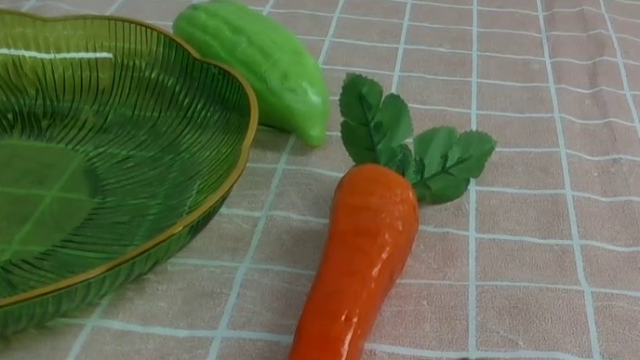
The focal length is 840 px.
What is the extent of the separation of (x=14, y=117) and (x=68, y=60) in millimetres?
39

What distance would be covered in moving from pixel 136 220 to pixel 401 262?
0.120 metres

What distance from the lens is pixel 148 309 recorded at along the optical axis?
1.072 ft

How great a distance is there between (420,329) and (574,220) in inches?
4.19

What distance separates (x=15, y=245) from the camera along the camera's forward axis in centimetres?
36.1

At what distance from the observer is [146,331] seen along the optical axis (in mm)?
317

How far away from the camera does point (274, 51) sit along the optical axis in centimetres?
42.2

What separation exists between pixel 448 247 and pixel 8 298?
0.559 ft

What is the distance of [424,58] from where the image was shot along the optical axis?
0.514 m

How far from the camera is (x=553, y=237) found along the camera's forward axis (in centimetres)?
36.5

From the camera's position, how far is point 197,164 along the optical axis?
0.398 meters

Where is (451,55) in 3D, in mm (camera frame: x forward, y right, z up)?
(521, 81, 78)

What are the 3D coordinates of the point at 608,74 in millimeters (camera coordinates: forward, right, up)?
(505, 177, 65)

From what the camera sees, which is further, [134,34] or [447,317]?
[134,34]

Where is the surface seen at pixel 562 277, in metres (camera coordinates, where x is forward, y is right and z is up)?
(0.342, 0.101, -0.041)

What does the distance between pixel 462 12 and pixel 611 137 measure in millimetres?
174

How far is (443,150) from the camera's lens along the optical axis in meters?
0.378

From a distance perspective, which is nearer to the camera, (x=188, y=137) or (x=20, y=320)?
(x=20, y=320)

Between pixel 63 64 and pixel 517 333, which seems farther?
pixel 63 64

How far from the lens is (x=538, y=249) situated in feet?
1.170

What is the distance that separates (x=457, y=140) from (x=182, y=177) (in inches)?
4.97
